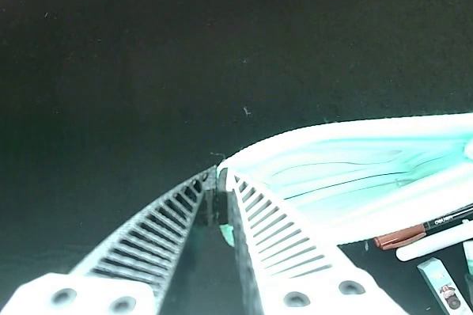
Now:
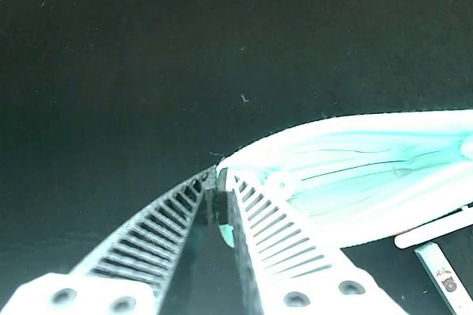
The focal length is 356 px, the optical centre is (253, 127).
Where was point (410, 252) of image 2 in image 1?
[413, 268]
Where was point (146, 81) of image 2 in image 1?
[148, 92]
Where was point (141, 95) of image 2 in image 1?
[143, 106]
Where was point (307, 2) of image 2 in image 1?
[310, 16]
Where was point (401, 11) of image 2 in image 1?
[403, 25]
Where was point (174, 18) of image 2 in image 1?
[177, 30]
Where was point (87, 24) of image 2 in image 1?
[90, 35]
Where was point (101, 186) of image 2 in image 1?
[101, 198]
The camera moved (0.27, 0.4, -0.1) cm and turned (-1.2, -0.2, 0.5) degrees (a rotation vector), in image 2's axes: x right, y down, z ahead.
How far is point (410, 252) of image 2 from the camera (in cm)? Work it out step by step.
Same point in image 1: (413, 268)
Lens distortion: small
Corrected for the turn = (413, 268) rotated by (1.2, 0.2, -0.5) degrees = (414, 258)
Disparity in y = 258 - 252 = 6 px, too small to triangulate
Depth ≈ 28.0 cm
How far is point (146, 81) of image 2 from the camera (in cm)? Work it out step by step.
Same point in image 1: (148, 92)
Lens distortion: small
Corrected for the turn = (148, 92) rotated by (1.2, 0.2, -0.5) degrees = (149, 85)
Disparity in y = 85 - 81 = 4 px, too small to triangulate
Depth ≈ 29.5 cm
